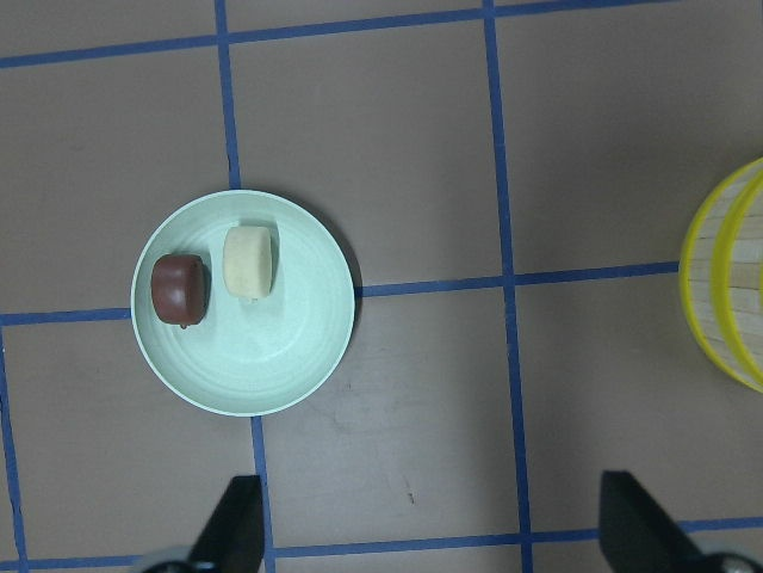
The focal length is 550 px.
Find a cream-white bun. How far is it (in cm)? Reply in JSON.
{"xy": [248, 263], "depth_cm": 46.8}
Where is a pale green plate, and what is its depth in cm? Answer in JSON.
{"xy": [274, 358], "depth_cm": 51.2}
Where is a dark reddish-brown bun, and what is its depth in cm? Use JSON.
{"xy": [179, 290], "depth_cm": 47.4}
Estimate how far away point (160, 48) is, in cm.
50.8
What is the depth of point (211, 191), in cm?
51.1
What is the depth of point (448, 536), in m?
0.515
